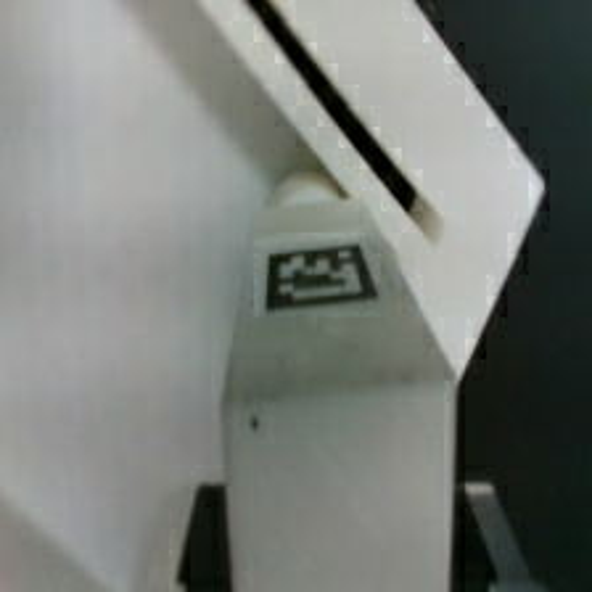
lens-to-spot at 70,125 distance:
0.133 meters
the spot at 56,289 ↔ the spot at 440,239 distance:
0.124 meters
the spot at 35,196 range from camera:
0.136 meters
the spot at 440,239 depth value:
0.116 meters
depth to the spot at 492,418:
0.156 meters
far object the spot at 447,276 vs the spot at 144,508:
the spot at 144,508
